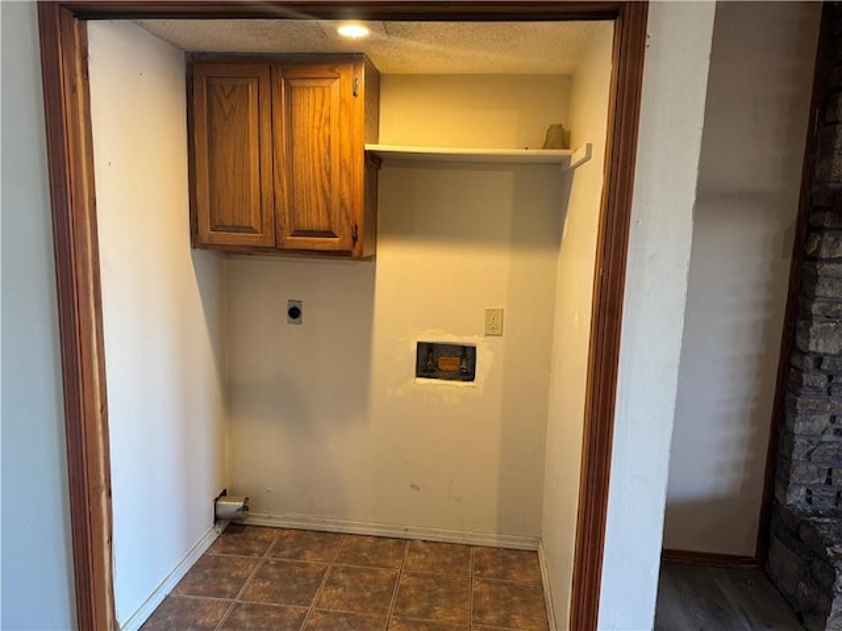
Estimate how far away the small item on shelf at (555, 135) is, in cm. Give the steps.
Endpoints: (541, 146), (569, 146)
Physical span ≈ 11.2 cm
Span in pixels = 569 − 541 = 28 px
Focal length ≈ 560 px
Depth = focal length × physical span / span in pixels = 560 × 11.2 / 28 = 224.0 cm
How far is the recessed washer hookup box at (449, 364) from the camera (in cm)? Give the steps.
Endpoints: (415, 360), (476, 364)
Physical span ≈ 28.8 cm
Span in pixels = √((476 − 415)² + (364 − 360)²) = 61 px
Depth = focal length × physical span / span in pixels = 560 × 28.8 / 61 = 264.4 cm
